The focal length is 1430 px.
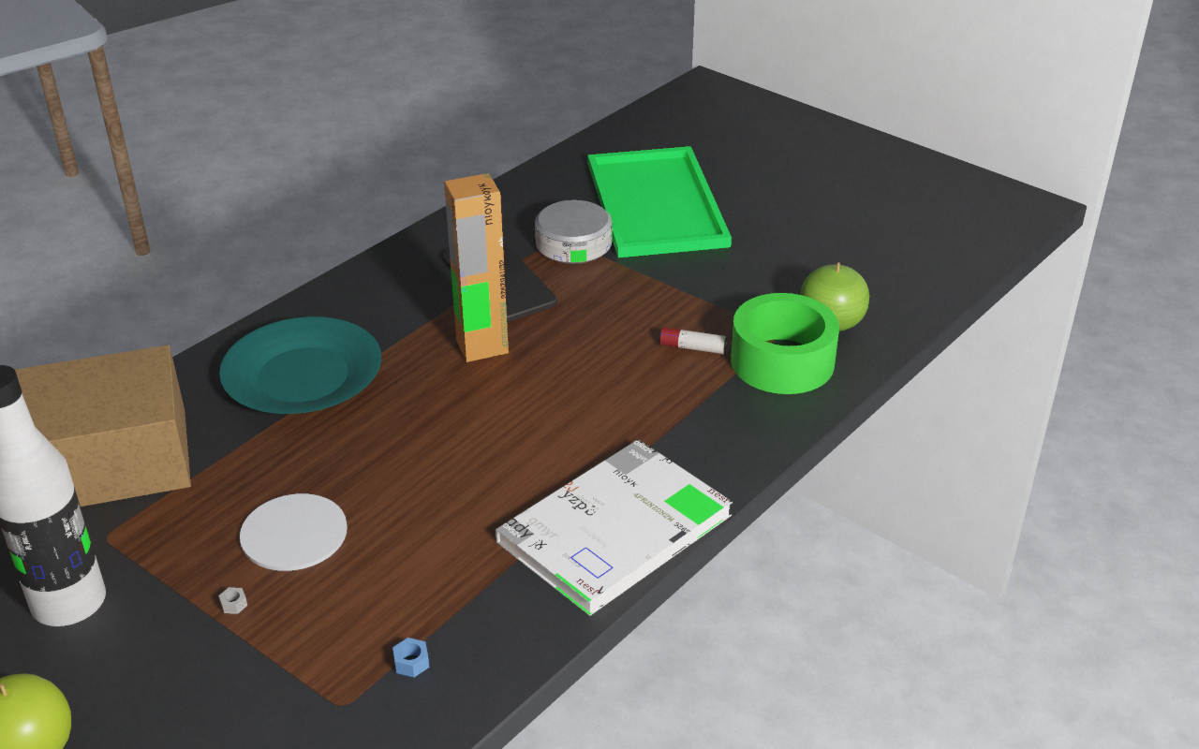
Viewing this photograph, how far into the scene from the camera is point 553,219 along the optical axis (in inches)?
61.83

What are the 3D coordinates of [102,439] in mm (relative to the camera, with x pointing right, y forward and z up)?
(-426, 1223, -56)

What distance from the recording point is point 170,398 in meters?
1.25

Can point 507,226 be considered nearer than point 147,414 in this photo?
No

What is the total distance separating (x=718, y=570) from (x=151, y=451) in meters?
1.05

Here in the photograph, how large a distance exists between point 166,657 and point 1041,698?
124.2cm

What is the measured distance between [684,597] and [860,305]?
0.76 meters

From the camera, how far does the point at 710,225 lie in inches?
63.87

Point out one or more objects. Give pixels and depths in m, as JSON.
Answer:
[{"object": "box", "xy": [477, 266], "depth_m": 1.360}]

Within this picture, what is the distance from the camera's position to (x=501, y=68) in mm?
3417

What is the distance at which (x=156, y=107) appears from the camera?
3.27m

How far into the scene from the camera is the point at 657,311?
1.49 m

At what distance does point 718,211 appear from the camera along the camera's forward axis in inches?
64.05

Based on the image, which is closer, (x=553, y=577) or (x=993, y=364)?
(x=553, y=577)

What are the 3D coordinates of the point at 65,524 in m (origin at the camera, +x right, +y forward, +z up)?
(-0.412, 1.100, -0.116)

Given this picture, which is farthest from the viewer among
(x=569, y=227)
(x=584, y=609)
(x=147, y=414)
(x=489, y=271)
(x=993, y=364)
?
(x=993, y=364)

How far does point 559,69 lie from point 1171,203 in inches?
55.49

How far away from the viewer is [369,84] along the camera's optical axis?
10.998 feet
